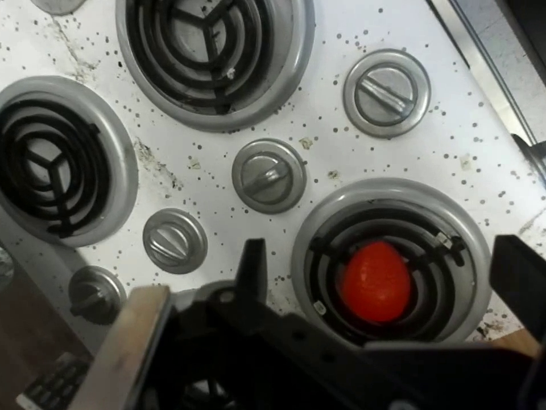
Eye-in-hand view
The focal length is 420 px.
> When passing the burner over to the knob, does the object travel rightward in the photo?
no
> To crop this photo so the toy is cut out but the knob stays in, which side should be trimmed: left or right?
right
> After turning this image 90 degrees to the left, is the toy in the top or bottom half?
top
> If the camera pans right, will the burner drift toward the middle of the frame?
yes
